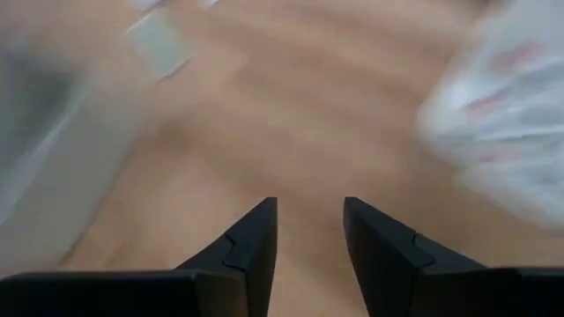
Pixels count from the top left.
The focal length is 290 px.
Input: Could you tell me how far apart point (x=354, y=60) and point (x=106, y=69) really are?
Output: I get 274 mm.
Input: Is distance camera to the tray at (x=498, y=132) smaller than 440 mm?
Output: yes
Input: Give the depth of point (x=354, y=60) relative to the camera.
Output: The depth is 266 mm.
